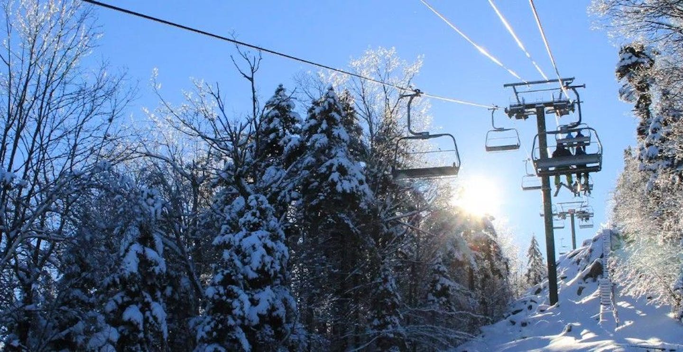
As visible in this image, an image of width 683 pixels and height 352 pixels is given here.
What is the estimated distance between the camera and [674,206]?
20.6 m

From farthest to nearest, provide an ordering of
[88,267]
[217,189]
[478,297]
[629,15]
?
[478,297] → [217,189] → [629,15] → [88,267]

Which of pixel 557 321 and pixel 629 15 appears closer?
pixel 629 15

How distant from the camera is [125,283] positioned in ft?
50.4

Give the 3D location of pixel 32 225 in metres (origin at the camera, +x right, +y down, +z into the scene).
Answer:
(-4.86, 0.79, 10.45)

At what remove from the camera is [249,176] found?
2102 cm

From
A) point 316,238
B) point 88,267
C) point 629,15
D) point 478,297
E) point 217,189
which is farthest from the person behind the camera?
point 478,297

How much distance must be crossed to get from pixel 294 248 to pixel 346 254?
208 cm

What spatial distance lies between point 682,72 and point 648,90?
351cm

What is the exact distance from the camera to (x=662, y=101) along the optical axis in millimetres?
15477

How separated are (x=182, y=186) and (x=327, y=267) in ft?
18.3

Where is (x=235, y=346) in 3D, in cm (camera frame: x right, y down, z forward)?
(-249, 403, 1564)

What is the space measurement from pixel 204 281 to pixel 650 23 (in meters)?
14.9

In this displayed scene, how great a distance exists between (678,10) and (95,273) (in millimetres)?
12770

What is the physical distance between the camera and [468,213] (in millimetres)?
32094

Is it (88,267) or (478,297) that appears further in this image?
(478,297)

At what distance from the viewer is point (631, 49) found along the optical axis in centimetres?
2952

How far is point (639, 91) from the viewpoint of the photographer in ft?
66.3

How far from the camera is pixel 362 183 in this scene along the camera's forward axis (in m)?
22.0

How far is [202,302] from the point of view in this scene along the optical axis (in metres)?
18.9

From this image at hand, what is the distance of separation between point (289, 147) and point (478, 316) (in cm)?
844

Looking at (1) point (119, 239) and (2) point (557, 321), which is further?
(2) point (557, 321)

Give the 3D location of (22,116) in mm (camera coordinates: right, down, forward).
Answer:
(-5852, -1088, 12164)
